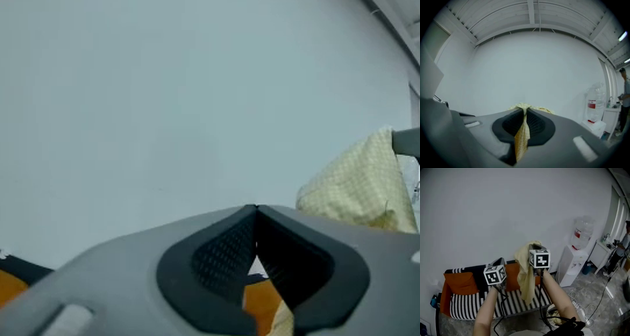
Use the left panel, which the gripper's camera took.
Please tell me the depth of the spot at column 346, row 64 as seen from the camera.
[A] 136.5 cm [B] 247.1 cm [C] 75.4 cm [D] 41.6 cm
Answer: C
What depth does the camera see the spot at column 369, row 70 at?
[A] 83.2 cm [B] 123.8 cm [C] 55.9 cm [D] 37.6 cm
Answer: A
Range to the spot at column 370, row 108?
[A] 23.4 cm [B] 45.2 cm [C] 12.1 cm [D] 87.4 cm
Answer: D
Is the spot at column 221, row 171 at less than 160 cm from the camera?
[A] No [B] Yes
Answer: B
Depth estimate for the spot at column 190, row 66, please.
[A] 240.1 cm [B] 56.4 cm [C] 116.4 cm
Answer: B
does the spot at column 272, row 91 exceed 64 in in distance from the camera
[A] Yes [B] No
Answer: B
